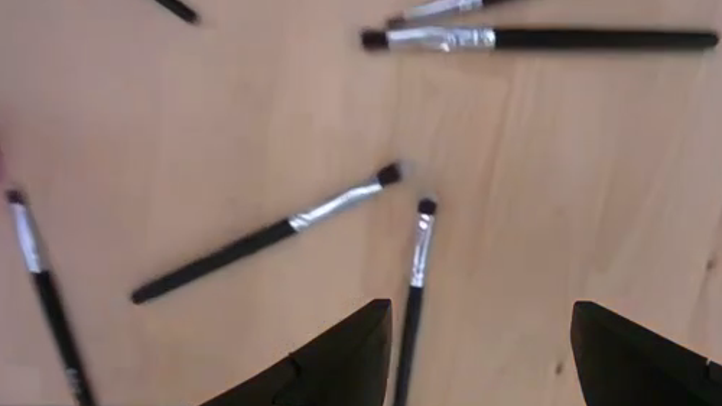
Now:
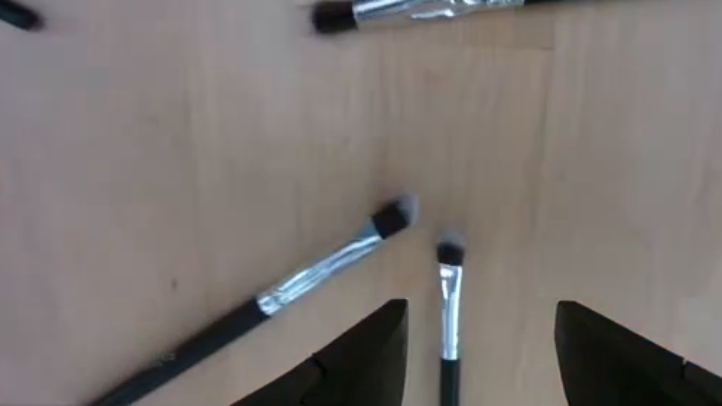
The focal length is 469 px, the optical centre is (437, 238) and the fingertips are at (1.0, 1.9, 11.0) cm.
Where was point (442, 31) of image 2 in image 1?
[442, 60]
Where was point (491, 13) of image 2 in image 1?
[474, 53]
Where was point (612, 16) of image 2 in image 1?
[552, 66]
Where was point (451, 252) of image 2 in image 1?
[428, 204]
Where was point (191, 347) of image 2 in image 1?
[235, 248]
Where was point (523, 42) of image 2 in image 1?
[493, 75]
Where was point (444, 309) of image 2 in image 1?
[417, 246]
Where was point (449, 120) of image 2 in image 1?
[439, 117]
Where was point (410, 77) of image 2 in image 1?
[418, 86]
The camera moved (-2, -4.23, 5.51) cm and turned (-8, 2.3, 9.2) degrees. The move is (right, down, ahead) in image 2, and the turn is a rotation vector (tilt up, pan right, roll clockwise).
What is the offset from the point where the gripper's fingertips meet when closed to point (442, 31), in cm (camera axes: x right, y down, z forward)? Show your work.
Same point in image 1: (442, 60)
Lens distortion: small
With the camera's turn undone = (442, 60) rotated by (8, -2.3, -9.2) degrees = (387, -17)
Disparity in x = 387 - 442 = -55 px
Pixels from centre = 387 - 437 = -50 px
Depth = (focal length * move right - pixels from centre * move ahead) / disparity = (469 * (-2) - (-50) * 5.51) / (-55) = (-938 - (-275.5)) / (-55) = -662.5 / (-55) = 12.0 cm
Right of the camera = (x - centre x) * depth / focal length = (442 - 437) * 12.0 / 469 = 0.1 cm
Down from the camera = (y - centre y) * depth / focal length = (31 - 238) * 12.0 / 469 = -5.3 cm
From the fingertips = (right, down, depth) - fingertips = (0.1, -5.3, 12.0) - (1.0, 1.9, 11.0) = (-0.9, -7.2, 1.0) cm
Between the fingers? no
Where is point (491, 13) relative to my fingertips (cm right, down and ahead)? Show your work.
Same point in image 1: (474, 53)
Lens distortion: small
With the camera's turn undone = (474, 53) rotated by (8, -2.3, -9.2) degrees = (419, -29)
Disparity in x = 419 - 491 = -72 px
Pixels from centre = 419 - 437 = -18 px
Depth = (focal length * move right - pixels from centre * move ahead) / disparity = (469 * (-2) - (-18) * 5.51) / (-72) = (-938 - (-99.18)) / (-72) = -838.82 / (-72) = 11.7 cm
Right of the camera = (x - centre x) * depth / focal length = (491 - 437) * 11.7 / 469 = 1.3 cm
Down from the camera = (y - centre y) * depth / focal length = (13 - 238) * 11.7 / 469 = -5.6 cm
From the fingertips = (right, down, depth) - fingertips = (1.3, -5.6, 11.7) - (1.0, 1.9, 11.0) = (0.3, -7.5, 0.7) cm
Between the fingers? no
